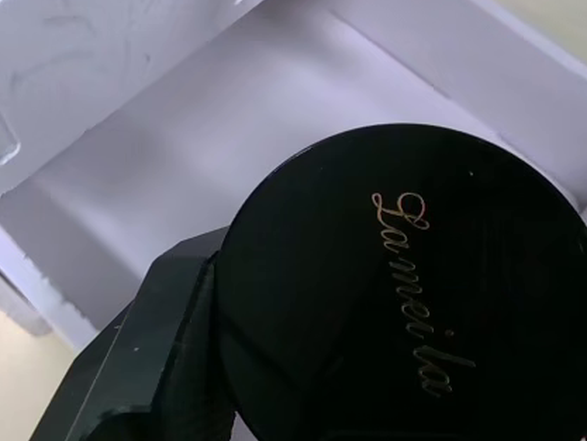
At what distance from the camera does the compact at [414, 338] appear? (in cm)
Approx. 6.9 cm
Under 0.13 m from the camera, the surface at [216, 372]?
Yes
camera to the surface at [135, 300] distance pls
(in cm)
Approx. 7.1 cm
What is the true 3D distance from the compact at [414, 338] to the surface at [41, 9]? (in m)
Approx. 0.078 m
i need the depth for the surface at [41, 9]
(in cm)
Approx. 9.2 cm
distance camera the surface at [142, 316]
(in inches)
Approx. 2.7 in
